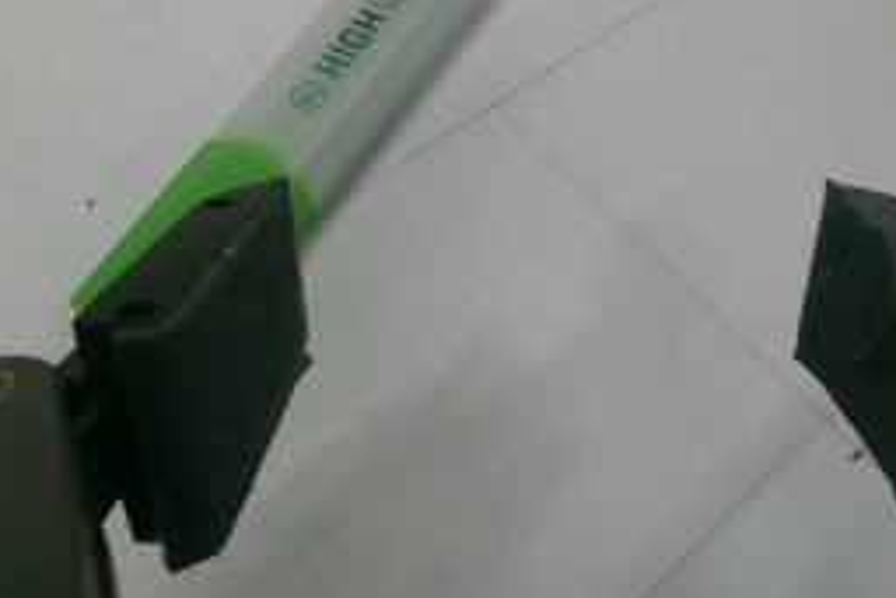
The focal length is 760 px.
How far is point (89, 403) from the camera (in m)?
0.077
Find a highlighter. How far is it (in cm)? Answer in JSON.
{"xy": [341, 78], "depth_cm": 14.9}
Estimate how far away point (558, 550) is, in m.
0.124
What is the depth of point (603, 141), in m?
0.161
